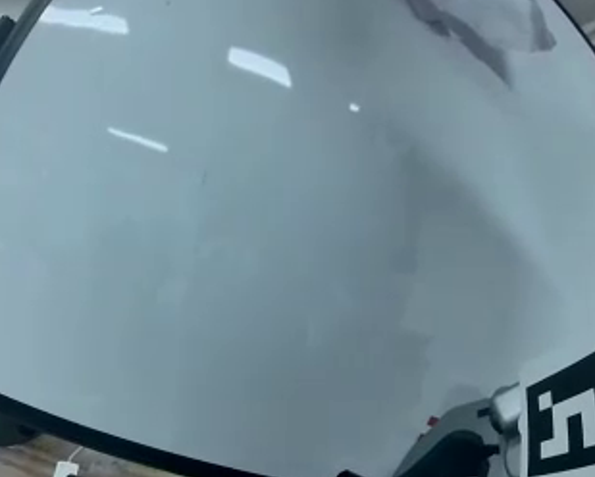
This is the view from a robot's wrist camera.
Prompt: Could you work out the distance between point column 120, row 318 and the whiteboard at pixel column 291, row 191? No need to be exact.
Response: 16 cm

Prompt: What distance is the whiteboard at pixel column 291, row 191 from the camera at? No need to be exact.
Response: 23 cm

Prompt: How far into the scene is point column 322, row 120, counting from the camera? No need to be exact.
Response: 24 cm

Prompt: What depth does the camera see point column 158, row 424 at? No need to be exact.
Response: 18 cm

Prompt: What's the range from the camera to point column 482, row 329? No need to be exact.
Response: 28 cm

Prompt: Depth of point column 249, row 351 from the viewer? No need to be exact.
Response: 21 cm

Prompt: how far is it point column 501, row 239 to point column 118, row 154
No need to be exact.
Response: 36 cm

